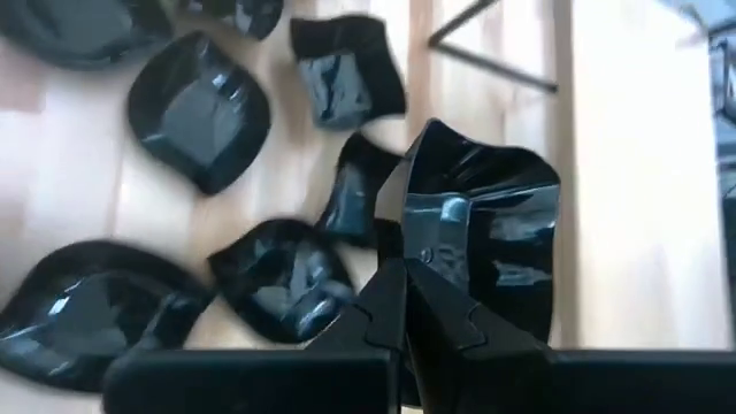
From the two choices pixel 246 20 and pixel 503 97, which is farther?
pixel 503 97

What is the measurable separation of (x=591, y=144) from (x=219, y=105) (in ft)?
1.327

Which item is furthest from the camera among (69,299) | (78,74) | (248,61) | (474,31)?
(474,31)

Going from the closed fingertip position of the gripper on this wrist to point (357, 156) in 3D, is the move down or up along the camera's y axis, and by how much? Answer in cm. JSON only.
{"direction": "up", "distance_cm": 5.7}

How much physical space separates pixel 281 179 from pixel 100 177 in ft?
0.384

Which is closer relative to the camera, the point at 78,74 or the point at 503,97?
the point at 78,74

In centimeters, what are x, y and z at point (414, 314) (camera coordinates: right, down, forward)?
(1.0, 2.5, 8.6)

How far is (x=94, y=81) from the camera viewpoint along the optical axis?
0.239m

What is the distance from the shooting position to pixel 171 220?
0.253 m

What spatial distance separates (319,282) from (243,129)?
0.398ft

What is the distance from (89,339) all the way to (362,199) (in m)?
0.192

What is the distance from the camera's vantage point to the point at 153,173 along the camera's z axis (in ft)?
0.821

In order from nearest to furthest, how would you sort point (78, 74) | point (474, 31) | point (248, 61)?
point (78, 74) → point (248, 61) → point (474, 31)

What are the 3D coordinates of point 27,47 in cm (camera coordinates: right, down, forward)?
(-19.8, -9.1, 21.4)

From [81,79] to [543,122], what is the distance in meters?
0.465

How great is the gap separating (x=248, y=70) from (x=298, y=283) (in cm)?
15.4

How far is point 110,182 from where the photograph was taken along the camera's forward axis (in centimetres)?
23.8

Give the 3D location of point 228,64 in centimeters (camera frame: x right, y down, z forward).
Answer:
(-9.8, -9.7, 25.6)

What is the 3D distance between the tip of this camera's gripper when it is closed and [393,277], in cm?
2.0

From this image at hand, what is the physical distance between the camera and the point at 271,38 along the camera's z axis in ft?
0.988

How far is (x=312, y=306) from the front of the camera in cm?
26.5

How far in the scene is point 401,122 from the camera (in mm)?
359

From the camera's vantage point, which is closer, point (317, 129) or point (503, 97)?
point (317, 129)

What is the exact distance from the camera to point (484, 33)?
431mm

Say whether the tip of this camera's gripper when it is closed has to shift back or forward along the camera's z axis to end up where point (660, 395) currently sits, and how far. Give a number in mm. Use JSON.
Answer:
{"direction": "back", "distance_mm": 73}

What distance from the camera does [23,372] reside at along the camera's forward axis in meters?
0.196

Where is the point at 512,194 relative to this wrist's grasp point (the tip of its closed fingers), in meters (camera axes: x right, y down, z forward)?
(0.043, -0.023, 0.032)
